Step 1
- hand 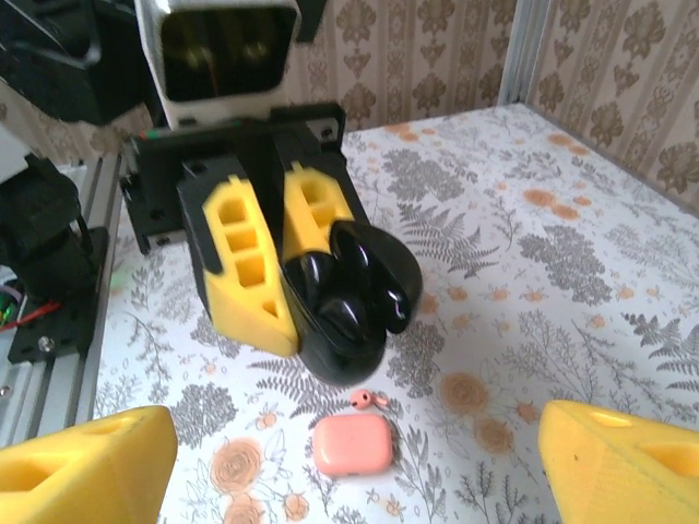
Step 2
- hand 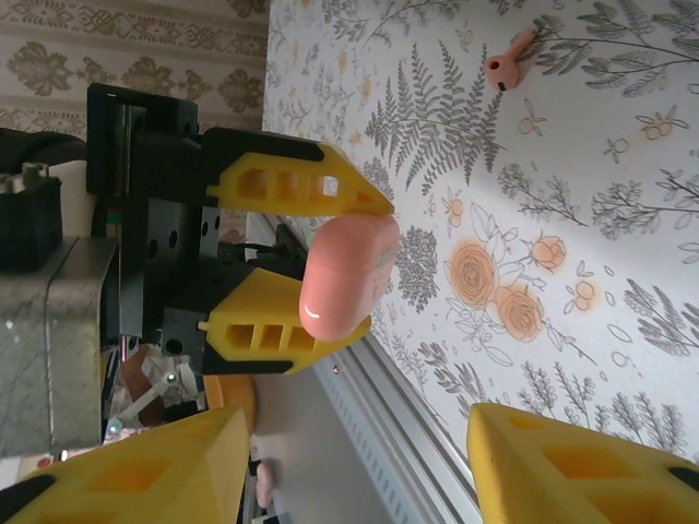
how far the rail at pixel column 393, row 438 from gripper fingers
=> 293 millimetres
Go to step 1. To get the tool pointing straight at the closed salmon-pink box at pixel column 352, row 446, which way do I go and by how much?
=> 0 millimetres left; 186 millimetres down
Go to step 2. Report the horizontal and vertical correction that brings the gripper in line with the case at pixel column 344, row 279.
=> 3 millimetres left; 11 millimetres up
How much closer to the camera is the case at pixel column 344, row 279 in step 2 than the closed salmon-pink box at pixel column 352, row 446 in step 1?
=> 184 millimetres
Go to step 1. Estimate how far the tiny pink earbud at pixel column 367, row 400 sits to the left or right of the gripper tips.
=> 13 millimetres right
